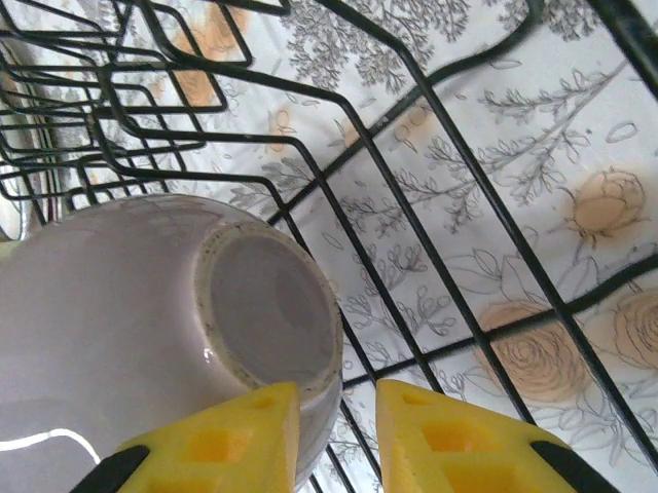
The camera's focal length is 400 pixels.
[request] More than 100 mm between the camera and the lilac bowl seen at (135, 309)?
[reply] no
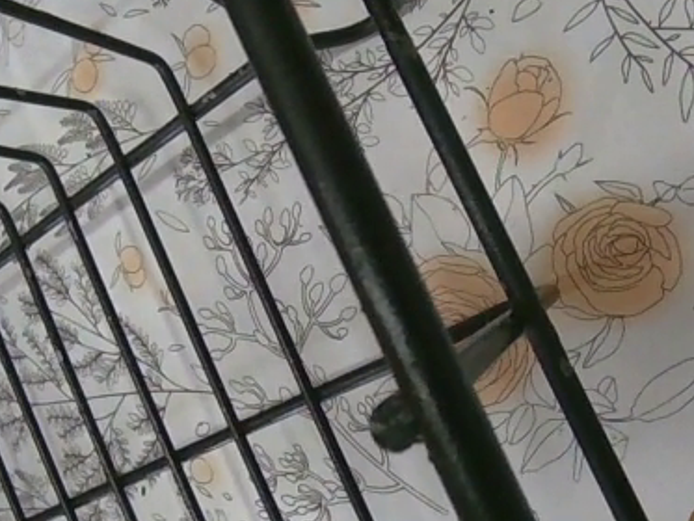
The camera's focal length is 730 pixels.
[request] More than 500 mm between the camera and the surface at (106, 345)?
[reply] no
